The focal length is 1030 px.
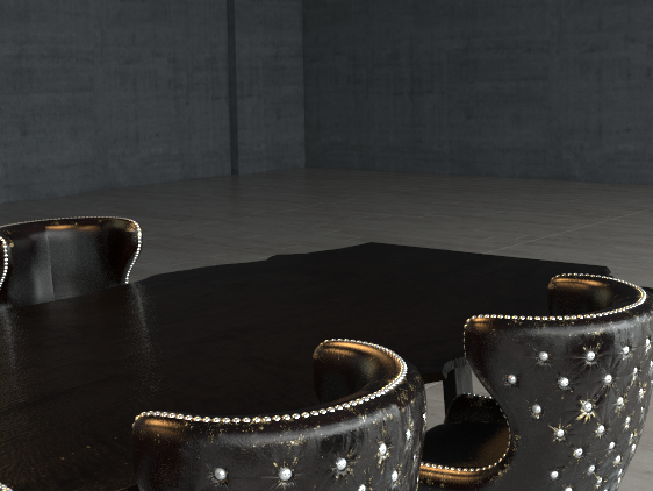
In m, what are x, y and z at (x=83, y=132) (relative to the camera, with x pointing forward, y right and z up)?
(14.20, -3.41, 1.58)

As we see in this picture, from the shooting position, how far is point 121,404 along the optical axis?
1.94 metres

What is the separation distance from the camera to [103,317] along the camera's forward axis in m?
2.65

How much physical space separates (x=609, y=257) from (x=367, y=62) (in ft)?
28.4

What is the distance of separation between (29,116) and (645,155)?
8176mm

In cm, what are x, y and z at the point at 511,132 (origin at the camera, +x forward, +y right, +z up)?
(1512, 269, 166)

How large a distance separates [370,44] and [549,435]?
49.4 ft

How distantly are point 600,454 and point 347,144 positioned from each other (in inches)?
602

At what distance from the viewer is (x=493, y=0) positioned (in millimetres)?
14991

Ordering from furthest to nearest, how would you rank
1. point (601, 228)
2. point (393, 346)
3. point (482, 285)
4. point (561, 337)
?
point (601, 228) > point (482, 285) > point (393, 346) > point (561, 337)

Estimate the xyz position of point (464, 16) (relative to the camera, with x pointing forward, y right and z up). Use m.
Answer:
(15.33, 2.06, 3.41)

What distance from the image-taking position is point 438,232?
1015cm

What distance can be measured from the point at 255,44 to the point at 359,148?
7.90 feet

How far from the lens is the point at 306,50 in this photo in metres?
17.3

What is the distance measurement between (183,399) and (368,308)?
84 centimetres

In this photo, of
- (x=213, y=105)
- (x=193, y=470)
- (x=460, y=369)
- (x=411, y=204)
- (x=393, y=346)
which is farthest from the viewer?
(x=213, y=105)

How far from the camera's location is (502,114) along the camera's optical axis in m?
15.2

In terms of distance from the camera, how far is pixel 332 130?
17221mm

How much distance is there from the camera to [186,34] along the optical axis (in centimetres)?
1552

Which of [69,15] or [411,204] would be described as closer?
[411,204]

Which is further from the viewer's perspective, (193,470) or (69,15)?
(69,15)

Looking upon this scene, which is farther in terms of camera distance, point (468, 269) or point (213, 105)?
point (213, 105)

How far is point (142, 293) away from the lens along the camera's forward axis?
2932 mm
